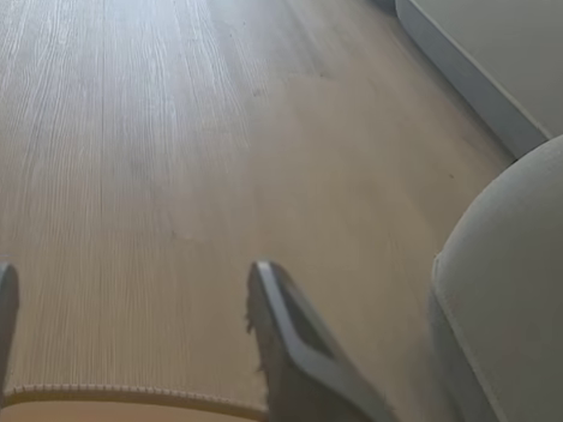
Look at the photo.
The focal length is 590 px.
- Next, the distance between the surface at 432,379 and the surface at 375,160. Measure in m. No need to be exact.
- As the crow flies, the surface at 432,379 to the surface at 375,160 is 0.47 m.
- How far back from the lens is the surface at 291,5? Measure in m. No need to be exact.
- From where the picture was taken, the surface at 291,5 is about 1.65 m away.
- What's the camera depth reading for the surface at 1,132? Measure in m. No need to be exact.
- The surface at 1,132 lies at roughly 0.84 m from the camera.
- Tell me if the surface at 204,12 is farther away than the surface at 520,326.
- yes
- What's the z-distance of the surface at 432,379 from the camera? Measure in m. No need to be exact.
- Seen from the camera, the surface at 432,379 lies at a depth of 0.78 m.
